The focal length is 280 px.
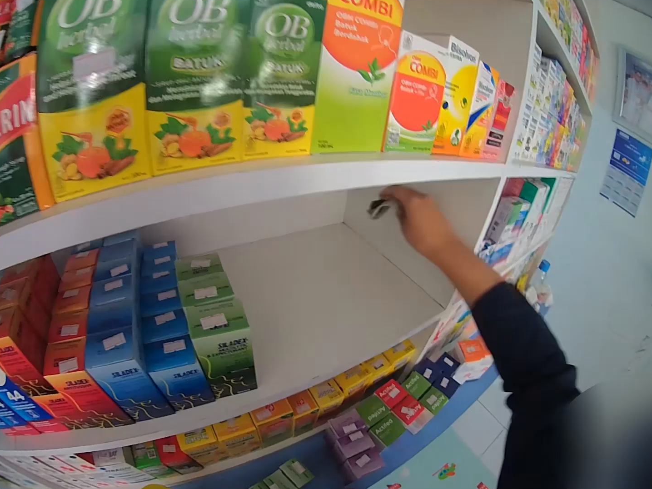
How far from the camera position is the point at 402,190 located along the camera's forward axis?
1.243 ft

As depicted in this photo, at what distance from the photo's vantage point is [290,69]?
12.9cm

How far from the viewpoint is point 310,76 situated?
0.450 ft

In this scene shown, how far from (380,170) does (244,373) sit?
0.748ft

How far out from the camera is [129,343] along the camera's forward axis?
17.8 centimetres

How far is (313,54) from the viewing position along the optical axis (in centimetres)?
13.0

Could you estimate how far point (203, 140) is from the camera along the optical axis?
0.416ft

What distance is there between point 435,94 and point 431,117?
0.020 metres

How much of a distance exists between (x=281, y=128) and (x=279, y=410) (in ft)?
1.246

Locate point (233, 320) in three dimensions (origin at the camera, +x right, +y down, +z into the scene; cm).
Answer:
(-7.7, 6.3, 21.8)

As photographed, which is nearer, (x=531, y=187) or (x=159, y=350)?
(x=159, y=350)

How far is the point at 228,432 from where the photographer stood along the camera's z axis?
0.323 m

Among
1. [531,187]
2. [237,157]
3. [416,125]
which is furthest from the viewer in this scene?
[531,187]

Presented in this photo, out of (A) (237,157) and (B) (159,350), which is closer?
(A) (237,157)

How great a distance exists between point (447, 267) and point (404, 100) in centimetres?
21.1

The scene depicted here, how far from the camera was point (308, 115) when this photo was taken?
0.499 feet

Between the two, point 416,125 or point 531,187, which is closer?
point 416,125

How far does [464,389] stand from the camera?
1.831ft

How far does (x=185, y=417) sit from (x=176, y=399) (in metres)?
0.036

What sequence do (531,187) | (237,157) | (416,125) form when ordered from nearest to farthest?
(237,157), (416,125), (531,187)

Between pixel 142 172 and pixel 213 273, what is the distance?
16.1 centimetres

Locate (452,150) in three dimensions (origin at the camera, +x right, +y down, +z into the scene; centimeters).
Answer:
(11.9, -9.0, 23.4)

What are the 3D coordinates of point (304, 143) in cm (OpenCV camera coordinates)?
(-1.3, -6.1, 16.2)
